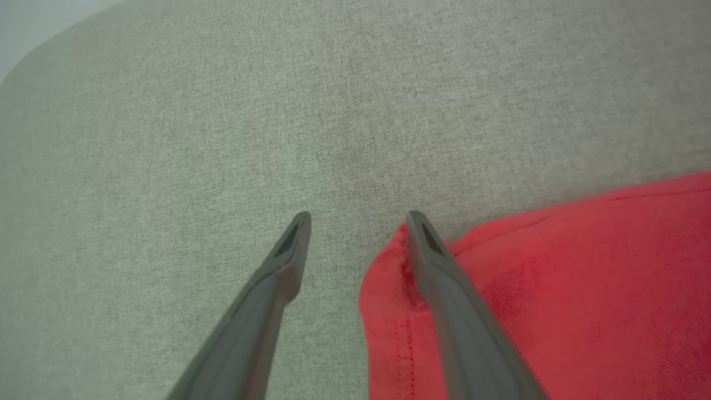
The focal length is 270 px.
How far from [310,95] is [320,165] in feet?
0.123

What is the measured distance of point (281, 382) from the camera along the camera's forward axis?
0.122m

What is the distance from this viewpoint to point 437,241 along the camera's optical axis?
0.296ft

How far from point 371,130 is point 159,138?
0.122 metres

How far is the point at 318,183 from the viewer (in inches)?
5.01

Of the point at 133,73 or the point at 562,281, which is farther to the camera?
the point at 133,73

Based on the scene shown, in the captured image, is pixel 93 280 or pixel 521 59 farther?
pixel 93 280

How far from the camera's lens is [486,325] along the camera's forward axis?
6.4cm

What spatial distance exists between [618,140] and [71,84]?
1.062ft

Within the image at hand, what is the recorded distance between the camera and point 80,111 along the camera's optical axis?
0.169 m

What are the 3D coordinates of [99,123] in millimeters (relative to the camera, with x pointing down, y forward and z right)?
(-55, 162, -163)

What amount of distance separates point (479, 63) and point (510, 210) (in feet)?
0.227

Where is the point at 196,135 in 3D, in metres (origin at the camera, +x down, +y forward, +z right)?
(-0.041, 0.144, -0.087)

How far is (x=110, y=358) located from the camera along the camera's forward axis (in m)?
0.142

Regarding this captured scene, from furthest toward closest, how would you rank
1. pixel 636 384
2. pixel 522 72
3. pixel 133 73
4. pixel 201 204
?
pixel 133 73 → pixel 201 204 → pixel 522 72 → pixel 636 384

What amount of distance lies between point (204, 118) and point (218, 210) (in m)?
0.053

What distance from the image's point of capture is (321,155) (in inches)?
5.07

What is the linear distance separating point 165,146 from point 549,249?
193 millimetres

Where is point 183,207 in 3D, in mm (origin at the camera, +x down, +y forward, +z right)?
(-2, 140, -92)

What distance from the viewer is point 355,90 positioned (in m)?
0.130

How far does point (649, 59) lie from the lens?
11.0 centimetres

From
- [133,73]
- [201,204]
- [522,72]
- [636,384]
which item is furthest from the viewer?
[133,73]

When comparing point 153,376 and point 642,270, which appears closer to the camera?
point 642,270
